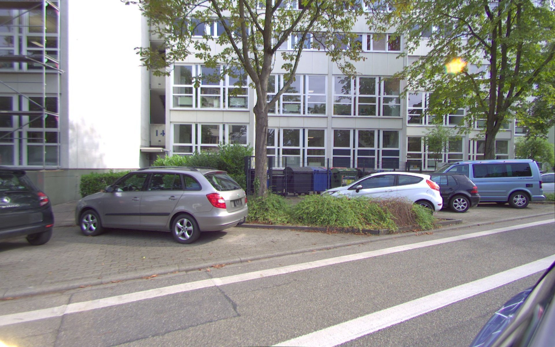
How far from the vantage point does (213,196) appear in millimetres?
5645

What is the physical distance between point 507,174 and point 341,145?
1388 centimetres

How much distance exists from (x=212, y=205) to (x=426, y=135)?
1042 inches

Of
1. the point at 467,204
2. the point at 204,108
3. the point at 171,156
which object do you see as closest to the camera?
the point at 467,204

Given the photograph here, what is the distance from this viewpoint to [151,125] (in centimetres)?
1936

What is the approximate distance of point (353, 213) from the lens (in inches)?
280

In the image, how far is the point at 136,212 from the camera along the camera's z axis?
6036 millimetres

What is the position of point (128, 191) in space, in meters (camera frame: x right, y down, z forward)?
(-3.13, 0.44, 6.17)

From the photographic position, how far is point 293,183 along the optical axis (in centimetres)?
1399

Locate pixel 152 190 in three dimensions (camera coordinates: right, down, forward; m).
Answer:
(-2.55, 0.40, 6.02)

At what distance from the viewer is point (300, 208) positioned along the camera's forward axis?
7.65m

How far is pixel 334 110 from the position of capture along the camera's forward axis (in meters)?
20.7

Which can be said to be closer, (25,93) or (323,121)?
(25,93)

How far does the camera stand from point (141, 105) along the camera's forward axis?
18235 millimetres

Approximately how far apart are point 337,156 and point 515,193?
1056cm

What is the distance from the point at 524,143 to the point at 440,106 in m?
19.7

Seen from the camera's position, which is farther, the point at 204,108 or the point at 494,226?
the point at 204,108

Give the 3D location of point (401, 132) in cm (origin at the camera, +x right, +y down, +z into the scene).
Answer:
(1044, -298, 2337)

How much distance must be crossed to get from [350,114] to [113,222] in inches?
696

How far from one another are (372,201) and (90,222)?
271 inches

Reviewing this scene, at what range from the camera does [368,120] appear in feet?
67.5

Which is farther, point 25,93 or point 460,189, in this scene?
point 25,93

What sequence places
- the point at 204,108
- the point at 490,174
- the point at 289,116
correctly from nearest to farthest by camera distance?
the point at 490,174, the point at 204,108, the point at 289,116
